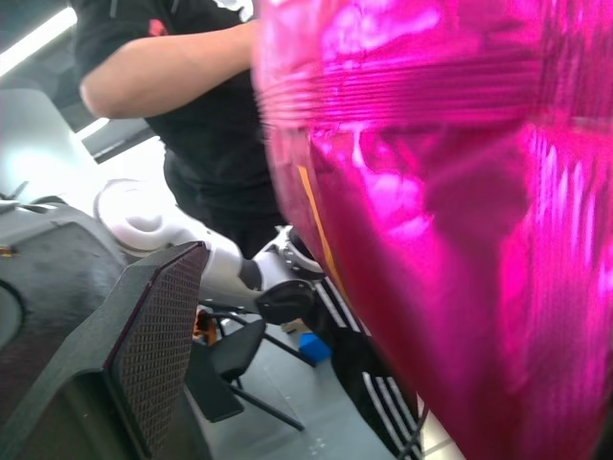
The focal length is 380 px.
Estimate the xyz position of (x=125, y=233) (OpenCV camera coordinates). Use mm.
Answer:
(-132, 3, 274)

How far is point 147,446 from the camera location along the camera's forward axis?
0.07 m

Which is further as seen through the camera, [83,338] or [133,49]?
[133,49]

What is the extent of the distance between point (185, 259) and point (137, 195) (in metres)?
0.24

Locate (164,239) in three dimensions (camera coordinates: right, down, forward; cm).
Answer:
(-11.3, 0.8, 29.9)

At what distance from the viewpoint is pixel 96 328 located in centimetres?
6.4

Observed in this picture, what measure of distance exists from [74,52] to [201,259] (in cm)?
53.4

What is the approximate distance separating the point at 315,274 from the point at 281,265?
3.9 centimetres

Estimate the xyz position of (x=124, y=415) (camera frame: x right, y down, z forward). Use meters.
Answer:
(-0.030, 0.031, 0.061)

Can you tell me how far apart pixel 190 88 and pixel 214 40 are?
70 millimetres

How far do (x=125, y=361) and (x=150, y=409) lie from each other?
0.044 ft

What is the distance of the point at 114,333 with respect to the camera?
0.202 ft

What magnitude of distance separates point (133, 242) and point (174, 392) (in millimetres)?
223

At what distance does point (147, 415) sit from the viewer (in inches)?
2.59

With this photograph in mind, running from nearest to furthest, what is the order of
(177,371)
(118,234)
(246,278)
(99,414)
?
1. (99,414)
2. (177,371)
3. (118,234)
4. (246,278)

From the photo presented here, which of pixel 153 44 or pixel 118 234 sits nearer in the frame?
pixel 118 234

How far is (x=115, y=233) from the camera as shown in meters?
0.27

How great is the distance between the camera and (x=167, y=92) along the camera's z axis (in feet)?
1.63

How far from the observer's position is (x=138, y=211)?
0.29 meters

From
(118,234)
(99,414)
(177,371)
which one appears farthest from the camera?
(118,234)

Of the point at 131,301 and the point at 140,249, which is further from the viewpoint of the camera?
the point at 140,249

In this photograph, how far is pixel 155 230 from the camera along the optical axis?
0.29 metres

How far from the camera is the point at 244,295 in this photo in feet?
1.32
